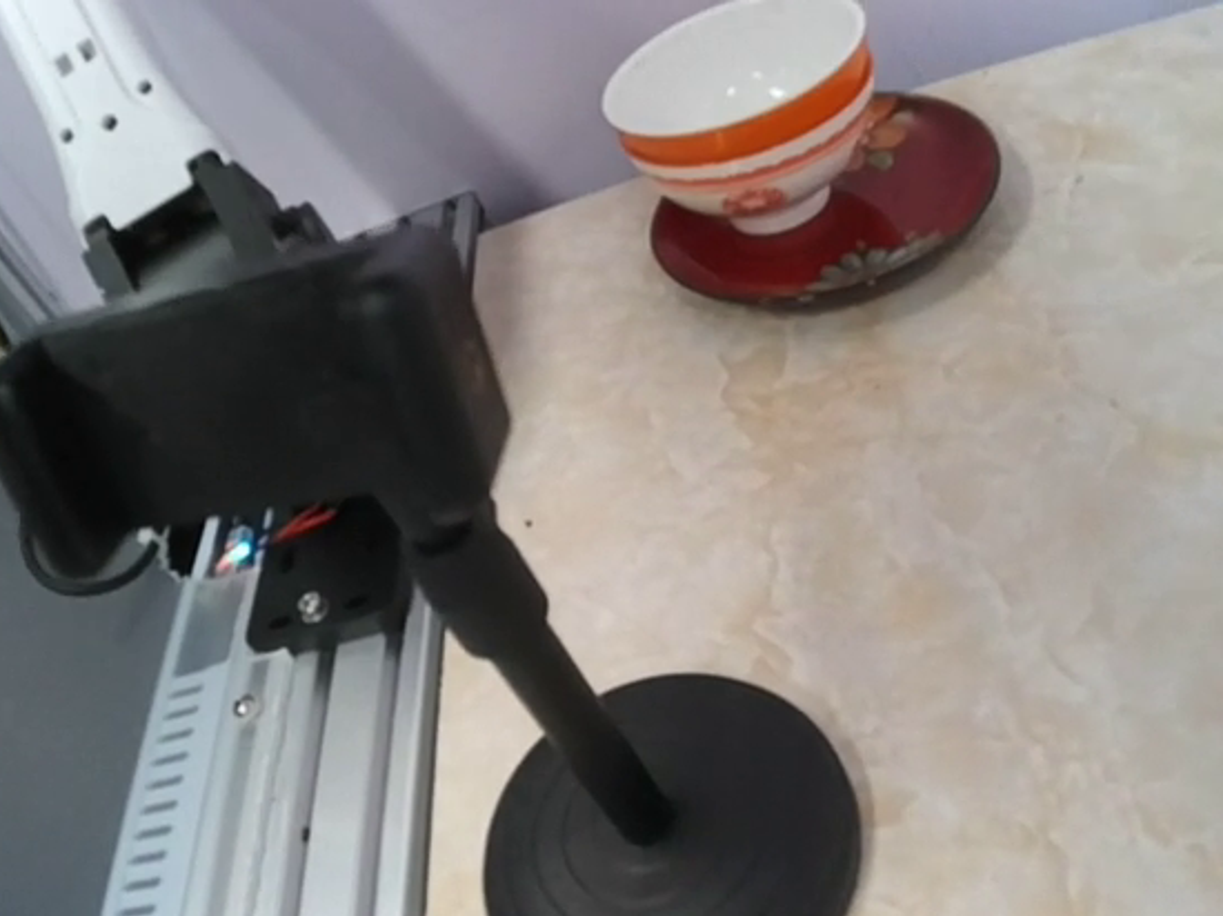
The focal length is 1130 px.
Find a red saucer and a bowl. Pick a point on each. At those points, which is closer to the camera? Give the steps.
Red saucer: pixel (915, 187), depth ~ 48.1 cm
Bowl: pixel (748, 154), depth ~ 43.0 cm
Compare the depths: 43.0 < 48.1
Closer to the camera: bowl
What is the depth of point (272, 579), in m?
0.46
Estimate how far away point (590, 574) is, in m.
0.41
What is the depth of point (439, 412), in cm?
14.5
